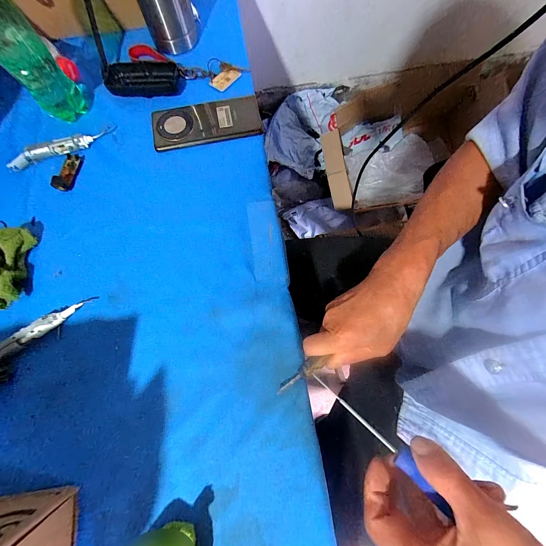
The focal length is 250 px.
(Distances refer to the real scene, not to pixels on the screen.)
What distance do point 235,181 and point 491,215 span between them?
1.020 ft

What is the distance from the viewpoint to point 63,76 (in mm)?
363

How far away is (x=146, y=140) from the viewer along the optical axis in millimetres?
384

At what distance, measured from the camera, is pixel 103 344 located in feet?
1.006

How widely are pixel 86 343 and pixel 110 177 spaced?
23.6 cm

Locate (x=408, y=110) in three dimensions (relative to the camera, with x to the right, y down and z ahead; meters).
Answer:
(0.464, -0.556, 0.872)

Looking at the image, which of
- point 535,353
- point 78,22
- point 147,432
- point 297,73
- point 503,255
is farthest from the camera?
point 297,73

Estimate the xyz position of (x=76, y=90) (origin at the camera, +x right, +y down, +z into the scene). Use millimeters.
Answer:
(-296, -275, 384)

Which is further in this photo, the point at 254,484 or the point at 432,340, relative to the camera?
the point at 432,340

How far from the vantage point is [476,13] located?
0.714 m

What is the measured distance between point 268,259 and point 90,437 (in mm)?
282

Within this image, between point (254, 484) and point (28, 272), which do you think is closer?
point (254, 484)

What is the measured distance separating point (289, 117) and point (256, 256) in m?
0.753

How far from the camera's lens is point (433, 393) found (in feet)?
1.017

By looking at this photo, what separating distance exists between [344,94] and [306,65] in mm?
161

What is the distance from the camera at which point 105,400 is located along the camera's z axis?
11.43 inches

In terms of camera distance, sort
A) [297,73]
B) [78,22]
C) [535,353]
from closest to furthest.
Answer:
[535,353] < [78,22] < [297,73]

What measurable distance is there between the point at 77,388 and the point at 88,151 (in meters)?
0.330

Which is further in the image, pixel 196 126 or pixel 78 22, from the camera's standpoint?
pixel 78 22

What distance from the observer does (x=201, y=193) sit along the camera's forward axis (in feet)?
1.199

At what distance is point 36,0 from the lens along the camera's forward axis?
39.9 centimetres

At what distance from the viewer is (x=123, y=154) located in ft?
1.253

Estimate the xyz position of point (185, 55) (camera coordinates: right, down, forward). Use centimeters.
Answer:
(-15.1, -37.6, 44.0)
